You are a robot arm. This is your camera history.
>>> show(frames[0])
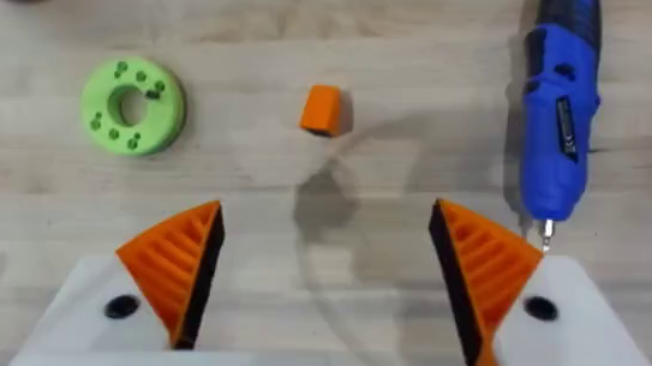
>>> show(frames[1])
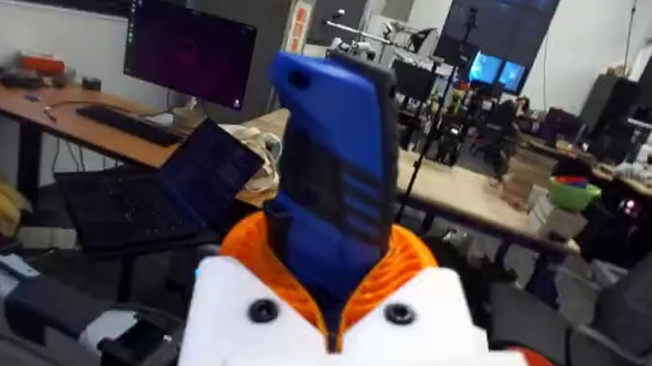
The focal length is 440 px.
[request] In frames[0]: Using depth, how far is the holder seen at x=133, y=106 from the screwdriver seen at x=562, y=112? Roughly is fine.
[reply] 36 centimetres.
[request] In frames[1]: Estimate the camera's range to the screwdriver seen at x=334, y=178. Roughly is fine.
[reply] 16 centimetres.
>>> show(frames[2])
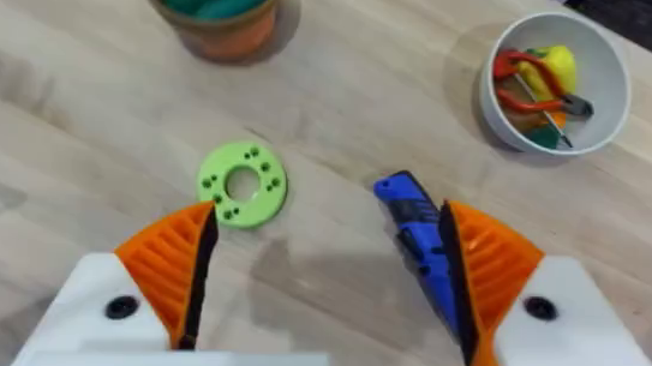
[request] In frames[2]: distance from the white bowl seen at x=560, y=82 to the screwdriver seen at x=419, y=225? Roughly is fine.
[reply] 21 centimetres.
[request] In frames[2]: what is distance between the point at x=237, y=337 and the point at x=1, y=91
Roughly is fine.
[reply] 35 centimetres.
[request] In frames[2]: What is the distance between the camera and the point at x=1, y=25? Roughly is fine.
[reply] 46 centimetres.
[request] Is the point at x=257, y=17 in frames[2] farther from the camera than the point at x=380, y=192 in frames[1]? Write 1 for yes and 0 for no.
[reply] 1
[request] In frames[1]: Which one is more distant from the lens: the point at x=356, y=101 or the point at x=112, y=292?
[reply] The point at x=112, y=292.
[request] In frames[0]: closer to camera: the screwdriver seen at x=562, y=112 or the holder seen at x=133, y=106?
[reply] The screwdriver.
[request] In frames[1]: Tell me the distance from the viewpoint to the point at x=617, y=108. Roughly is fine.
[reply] 589 centimetres.
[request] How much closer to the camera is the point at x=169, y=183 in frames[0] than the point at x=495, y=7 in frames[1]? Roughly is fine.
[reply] 580 centimetres.
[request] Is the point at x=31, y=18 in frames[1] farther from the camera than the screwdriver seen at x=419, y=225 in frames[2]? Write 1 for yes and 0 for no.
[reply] 1
